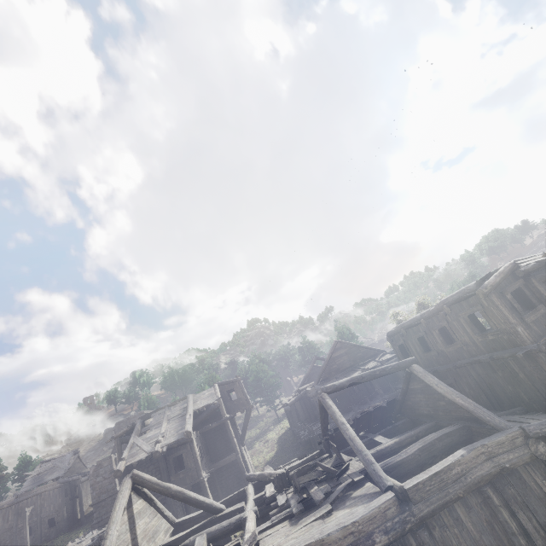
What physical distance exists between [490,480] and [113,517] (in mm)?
12751

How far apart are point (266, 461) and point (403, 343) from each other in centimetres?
2090

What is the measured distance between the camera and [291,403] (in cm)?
2938

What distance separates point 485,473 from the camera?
320 inches

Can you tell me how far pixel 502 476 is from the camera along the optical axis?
818 cm

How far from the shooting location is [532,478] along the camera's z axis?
815 cm

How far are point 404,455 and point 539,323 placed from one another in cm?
754

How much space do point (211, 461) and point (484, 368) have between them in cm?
2157

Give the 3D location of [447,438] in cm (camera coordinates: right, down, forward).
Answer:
(674, 637, 1054)

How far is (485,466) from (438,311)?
291 inches

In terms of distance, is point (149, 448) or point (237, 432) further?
point (237, 432)

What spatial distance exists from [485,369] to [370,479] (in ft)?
24.3

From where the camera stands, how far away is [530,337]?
10.6m

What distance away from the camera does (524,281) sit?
38.3 ft

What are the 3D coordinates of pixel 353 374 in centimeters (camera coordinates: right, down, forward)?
(753, 944, 2548)

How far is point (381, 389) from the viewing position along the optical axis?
87.2ft

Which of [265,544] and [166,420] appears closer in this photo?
[265,544]

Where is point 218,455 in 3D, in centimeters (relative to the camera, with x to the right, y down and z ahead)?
(-465, 1570, 2342)

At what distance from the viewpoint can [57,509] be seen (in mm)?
33969

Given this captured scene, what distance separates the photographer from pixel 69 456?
39.3m

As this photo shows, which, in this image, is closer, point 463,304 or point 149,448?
point 463,304

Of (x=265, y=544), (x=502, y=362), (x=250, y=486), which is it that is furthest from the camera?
(x=250, y=486)

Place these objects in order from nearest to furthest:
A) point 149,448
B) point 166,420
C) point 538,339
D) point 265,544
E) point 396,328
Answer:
point 265,544 → point 538,339 → point 396,328 → point 149,448 → point 166,420
